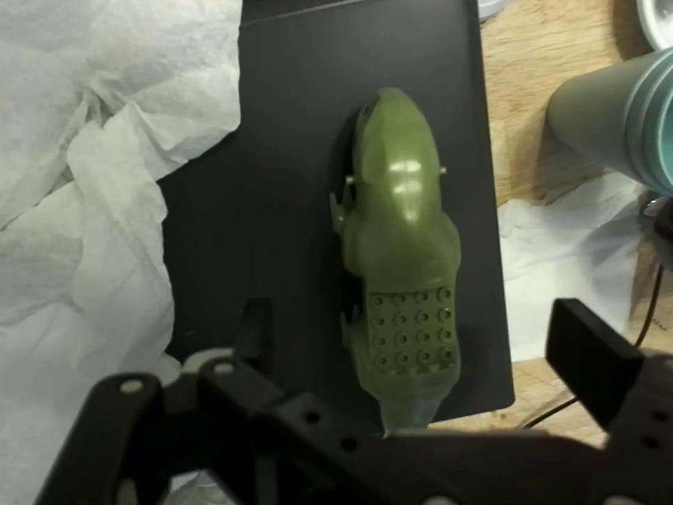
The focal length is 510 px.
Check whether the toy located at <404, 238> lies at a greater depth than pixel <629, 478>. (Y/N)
Y
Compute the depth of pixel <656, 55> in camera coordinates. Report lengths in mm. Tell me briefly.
The estimated depth of pixel <656, 55> from the camera is 308 millimeters.
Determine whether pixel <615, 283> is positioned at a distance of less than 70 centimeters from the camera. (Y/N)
Y
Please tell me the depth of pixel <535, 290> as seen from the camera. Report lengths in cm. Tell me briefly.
From the lens, pixel <535, 290> is about 48.3 centimeters away.
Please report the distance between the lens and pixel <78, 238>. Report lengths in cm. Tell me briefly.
Pixel <78, 238> lies at roughly 18.4 centimeters from the camera.
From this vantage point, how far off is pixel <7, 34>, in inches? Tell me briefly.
From the viewpoint of this photo, pixel <7, 34> is 6.8 inches away.
